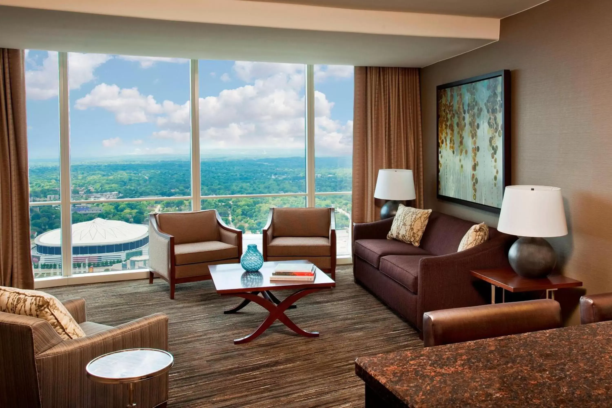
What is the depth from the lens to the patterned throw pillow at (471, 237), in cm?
424.6
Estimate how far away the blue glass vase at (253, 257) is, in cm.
430.5
